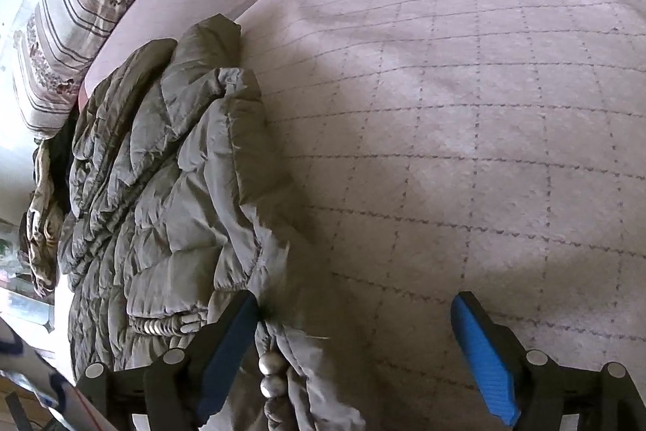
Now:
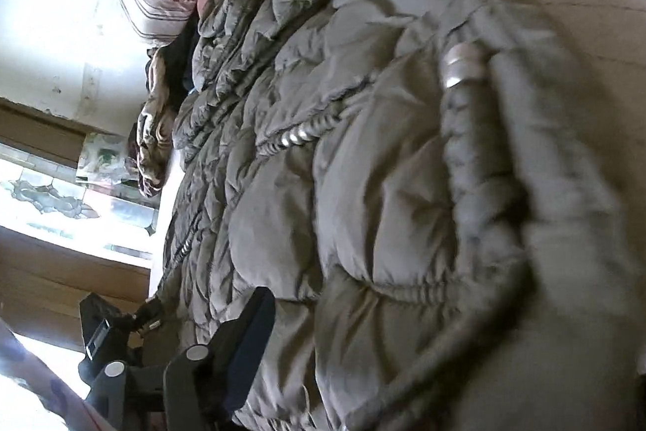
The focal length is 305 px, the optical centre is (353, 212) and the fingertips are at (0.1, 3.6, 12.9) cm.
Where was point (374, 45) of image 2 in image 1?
[196, 270]
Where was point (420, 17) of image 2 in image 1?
[232, 248]
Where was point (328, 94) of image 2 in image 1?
[169, 309]
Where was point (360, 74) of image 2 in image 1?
[188, 302]
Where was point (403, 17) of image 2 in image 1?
[221, 232]
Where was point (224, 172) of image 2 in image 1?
[106, 323]
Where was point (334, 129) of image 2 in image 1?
[179, 338]
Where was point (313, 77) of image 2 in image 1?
[158, 276]
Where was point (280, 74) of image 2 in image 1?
[138, 234]
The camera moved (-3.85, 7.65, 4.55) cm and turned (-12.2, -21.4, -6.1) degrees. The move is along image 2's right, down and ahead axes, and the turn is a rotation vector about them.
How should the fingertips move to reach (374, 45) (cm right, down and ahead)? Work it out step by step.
Same point in image 1: (196, 270)
Lens distortion: too large to triangulate
Depth ≈ 14.3 cm
Right of the camera ≈ 1.1 cm
Down from the camera ≈ -8.8 cm
From the fingertips = (right, down, depth) − fingertips = (1.1, -8.8, 14.3) − (0.1, 3.6, 12.9) = (1.0, -12.4, 1.4) cm
Between the fingers? no
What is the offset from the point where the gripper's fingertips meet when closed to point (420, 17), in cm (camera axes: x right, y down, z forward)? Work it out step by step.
Same point in image 1: (232, 248)
Lens distortion: too large to triangulate
Depth ≈ 12.6 cm
Right of the camera ≈ 3.4 cm
Down from the camera ≈ -9.7 cm
From the fingertips = (right, down, depth) − fingertips = (3.4, -9.7, 12.6) − (0.1, 3.6, 12.9) = (3.3, -13.3, -0.3) cm
Between the fingers? no
